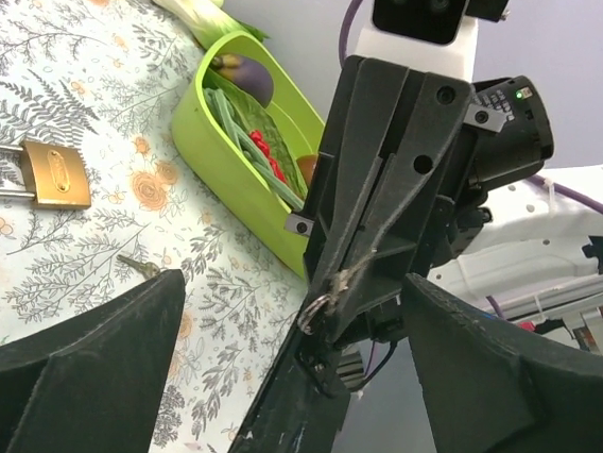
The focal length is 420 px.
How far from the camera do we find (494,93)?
0.26m

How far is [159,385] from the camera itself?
12.6 centimetres

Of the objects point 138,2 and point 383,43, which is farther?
point 138,2

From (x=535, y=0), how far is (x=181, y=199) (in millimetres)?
581

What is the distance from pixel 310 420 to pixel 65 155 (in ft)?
1.26

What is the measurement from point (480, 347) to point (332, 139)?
0.14 metres

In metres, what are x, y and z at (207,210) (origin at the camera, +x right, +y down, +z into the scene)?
(-0.112, -0.020, 0.496)

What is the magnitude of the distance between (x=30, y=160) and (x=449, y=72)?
1.012ft

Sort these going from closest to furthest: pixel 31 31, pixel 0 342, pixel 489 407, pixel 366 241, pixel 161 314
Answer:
pixel 489 407 < pixel 161 314 < pixel 366 241 < pixel 0 342 < pixel 31 31

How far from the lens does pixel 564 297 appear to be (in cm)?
75.6

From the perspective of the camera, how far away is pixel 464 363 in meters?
0.10

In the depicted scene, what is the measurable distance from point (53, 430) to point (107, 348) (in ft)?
0.07

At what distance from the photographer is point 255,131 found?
1.767 feet

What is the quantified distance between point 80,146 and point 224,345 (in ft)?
0.78

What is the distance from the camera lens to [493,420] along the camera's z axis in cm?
8.2

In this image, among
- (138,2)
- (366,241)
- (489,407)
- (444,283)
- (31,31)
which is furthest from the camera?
(138,2)

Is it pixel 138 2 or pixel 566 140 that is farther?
pixel 566 140

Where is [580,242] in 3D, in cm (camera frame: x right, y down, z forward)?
(28.1, 1.7, 42.0)

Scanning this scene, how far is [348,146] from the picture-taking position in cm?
17.8

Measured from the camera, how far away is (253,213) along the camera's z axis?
51.0 centimetres

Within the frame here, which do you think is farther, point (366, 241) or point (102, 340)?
point (366, 241)

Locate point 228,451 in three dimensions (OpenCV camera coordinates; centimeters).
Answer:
(-6.7, 20.7, 37.8)

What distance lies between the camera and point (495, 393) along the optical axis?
0.265ft
